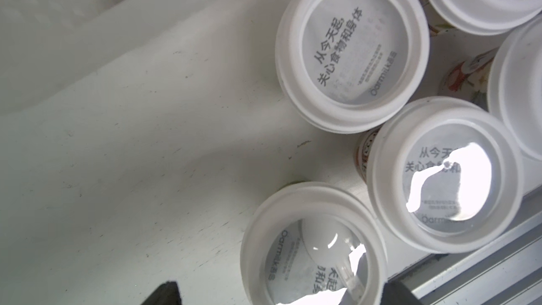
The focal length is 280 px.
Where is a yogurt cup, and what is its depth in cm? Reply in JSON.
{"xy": [353, 38], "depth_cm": 13.5}
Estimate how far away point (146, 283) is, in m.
0.203
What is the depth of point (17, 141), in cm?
19.2
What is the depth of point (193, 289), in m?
0.205
